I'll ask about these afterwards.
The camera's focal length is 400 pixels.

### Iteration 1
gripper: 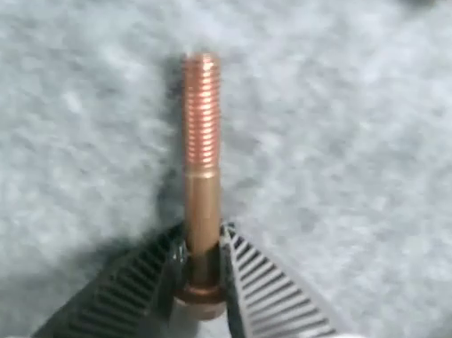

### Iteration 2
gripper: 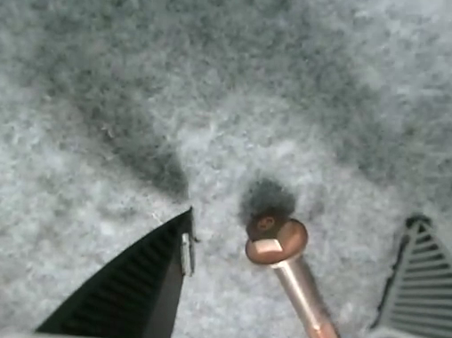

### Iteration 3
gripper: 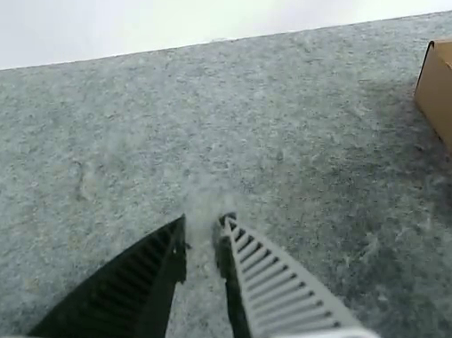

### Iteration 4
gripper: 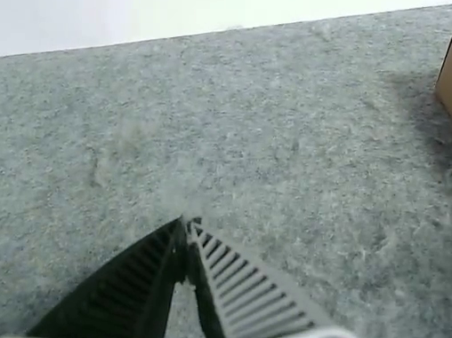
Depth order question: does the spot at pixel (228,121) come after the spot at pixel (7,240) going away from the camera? Yes.
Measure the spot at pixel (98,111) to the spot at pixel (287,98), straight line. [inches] 6.4in.
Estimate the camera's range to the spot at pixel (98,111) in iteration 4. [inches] 13.4in.
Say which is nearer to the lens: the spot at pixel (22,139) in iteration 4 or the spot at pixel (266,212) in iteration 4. The spot at pixel (266,212) in iteration 4.
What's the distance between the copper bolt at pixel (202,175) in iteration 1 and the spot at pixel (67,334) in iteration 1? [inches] 2.1in.
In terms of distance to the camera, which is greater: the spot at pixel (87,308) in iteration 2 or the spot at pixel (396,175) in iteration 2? The spot at pixel (396,175) in iteration 2.
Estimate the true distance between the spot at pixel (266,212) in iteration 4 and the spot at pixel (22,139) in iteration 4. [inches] 8.4in.
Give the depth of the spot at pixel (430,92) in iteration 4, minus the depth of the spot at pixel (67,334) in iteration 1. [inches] 9.6in.
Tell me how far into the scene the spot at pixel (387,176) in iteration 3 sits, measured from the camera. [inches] 10.7in.
